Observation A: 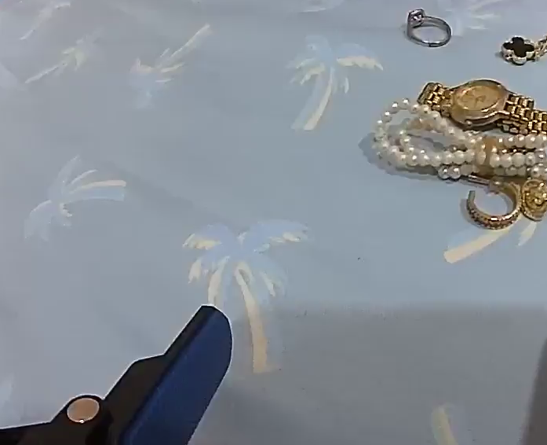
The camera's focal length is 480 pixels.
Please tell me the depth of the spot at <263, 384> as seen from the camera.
12.9 cm
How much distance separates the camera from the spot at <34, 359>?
15.2 cm
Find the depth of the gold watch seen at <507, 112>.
15.0 cm
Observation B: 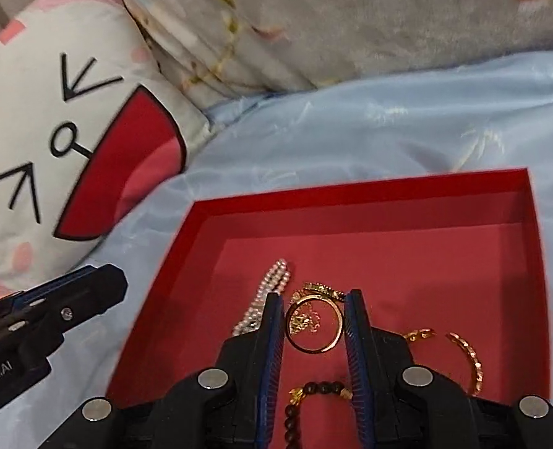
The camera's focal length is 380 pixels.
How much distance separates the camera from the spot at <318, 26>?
31.9 cm
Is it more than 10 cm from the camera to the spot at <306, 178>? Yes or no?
yes
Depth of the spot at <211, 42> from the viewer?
39.9 cm
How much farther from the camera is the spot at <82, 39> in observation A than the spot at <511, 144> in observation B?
5.9 cm
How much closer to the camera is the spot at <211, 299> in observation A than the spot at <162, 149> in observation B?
25.8 cm
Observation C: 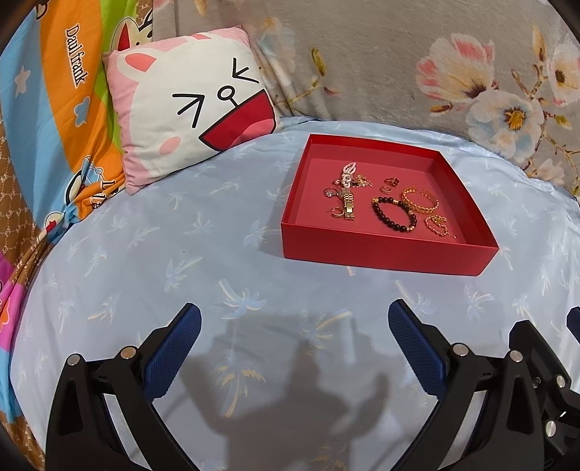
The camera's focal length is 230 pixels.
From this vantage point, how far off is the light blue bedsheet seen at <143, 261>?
24.1 cm
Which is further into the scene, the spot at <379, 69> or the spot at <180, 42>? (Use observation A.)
the spot at <180, 42>
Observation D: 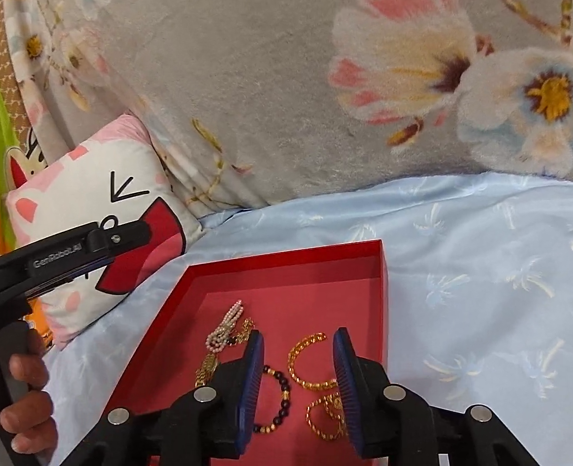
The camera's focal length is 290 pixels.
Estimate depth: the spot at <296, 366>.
24.0 cm
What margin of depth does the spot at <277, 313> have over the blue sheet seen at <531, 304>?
12.3 cm
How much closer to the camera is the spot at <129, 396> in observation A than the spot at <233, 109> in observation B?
36.3 cm
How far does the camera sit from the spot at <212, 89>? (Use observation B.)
48.4 cm
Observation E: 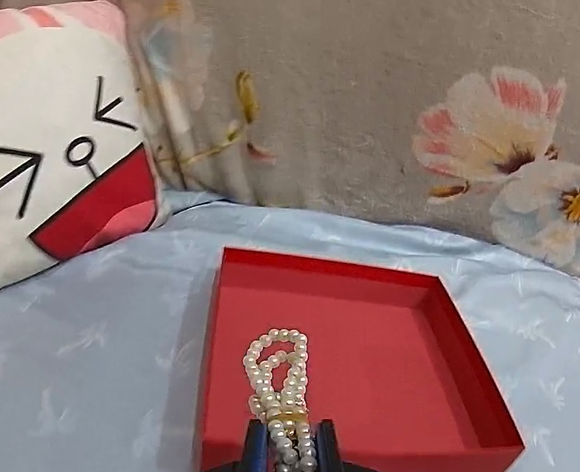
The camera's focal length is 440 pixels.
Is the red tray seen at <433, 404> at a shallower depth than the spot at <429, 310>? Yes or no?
yes
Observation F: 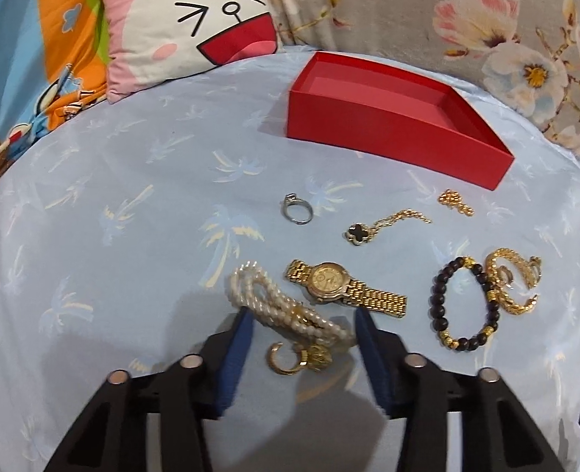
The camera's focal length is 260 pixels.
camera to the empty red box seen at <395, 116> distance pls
20.0 cm
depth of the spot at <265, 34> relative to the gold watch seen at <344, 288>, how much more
27.1 cm
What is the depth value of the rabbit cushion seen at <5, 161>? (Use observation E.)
35.9 cm
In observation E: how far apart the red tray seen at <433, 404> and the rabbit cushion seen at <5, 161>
46.7 cm
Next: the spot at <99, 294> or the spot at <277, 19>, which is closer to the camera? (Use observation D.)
the spot at <277, 19>
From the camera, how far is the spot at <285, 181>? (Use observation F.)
19.7 cm
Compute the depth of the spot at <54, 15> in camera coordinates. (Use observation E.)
43.7 cm
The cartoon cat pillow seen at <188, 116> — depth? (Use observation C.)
34.9 cm
